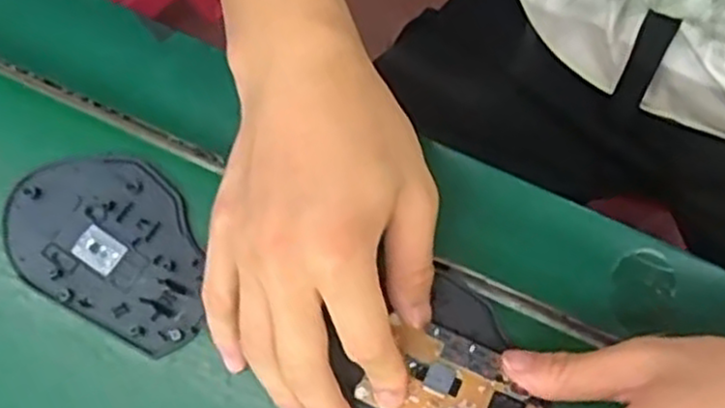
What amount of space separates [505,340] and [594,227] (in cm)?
7.0

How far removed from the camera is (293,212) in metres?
0.293

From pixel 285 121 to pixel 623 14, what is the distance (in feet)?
0.990

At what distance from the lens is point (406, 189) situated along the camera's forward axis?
1.013ft

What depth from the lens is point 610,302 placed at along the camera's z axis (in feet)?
1.141

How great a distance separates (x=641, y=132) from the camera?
518mm

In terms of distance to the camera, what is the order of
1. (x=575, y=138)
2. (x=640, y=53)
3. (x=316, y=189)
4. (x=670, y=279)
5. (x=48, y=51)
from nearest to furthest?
(x=316, y=189)
(x=670, y=279)
(x=48, y=51)
(x=640, y=53)
(x=575, y=138)

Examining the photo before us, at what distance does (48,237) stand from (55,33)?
10.5 cm

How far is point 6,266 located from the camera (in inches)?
14.52

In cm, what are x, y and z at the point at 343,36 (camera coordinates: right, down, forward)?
(-0.7, -6.9, 30.9)

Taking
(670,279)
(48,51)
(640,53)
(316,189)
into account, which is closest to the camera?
(316,189)

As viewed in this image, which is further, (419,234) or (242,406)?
(242,406)

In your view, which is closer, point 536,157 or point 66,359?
point 66,359

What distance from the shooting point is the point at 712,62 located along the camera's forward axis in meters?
0.485

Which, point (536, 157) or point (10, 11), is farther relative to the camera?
point (536, 157)

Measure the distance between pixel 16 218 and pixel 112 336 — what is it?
7.6 centimetres

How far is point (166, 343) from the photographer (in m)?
0.357

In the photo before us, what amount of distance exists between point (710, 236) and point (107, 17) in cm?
44.4

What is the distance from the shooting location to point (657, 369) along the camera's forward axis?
280 millimetres

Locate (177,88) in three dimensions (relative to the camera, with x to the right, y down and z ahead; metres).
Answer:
(-0.092, -0.058, 0.382)

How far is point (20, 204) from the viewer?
375 mm

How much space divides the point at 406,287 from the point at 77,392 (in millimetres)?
158

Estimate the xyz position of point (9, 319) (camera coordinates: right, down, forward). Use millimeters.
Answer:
(-162, 53, 360)
